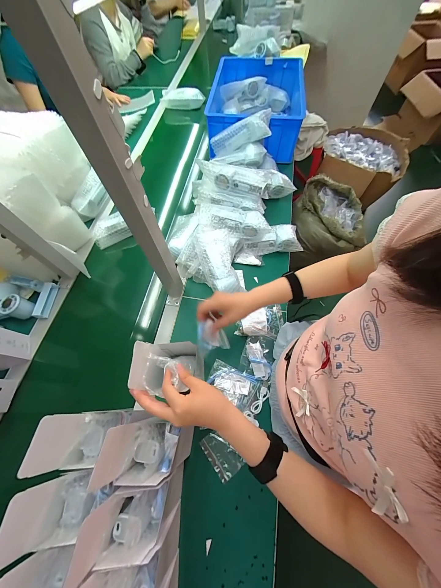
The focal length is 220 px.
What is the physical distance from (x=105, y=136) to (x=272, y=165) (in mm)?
694

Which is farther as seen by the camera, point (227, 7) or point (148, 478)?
point (227, 7)

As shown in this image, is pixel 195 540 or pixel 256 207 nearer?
pixel 195 540

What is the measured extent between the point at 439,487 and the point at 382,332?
0.111 meters

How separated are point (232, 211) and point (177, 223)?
8.30 inches

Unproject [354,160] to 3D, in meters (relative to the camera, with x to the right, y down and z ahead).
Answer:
(0.844, -0.844, 1.367)

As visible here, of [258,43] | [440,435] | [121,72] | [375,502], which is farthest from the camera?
[121,72]

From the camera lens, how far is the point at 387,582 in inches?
8.08

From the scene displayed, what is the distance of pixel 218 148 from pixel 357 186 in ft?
3.364

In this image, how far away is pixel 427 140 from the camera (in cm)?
175.9

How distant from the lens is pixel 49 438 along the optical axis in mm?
294

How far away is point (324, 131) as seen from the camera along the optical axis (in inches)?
45.30

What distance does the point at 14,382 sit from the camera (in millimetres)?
532

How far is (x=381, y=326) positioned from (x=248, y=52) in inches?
54.14

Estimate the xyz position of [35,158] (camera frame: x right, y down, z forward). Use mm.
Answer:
(-485, -355, 569)

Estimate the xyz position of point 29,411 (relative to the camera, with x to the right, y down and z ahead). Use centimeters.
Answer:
(-51.2, 31.7, 58.3)

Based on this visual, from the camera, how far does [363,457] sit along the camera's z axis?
7.70 inches

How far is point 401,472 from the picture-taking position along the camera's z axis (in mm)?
164

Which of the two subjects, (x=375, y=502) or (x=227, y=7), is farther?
(x=227, y=7)

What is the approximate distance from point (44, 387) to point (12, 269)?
13.46 inches

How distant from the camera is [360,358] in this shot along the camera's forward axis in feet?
0.714

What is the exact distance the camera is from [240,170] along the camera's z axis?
62.6 cm

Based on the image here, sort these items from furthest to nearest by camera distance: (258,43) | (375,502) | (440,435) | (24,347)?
(258,43), (24,347), (375,502), (440,435)
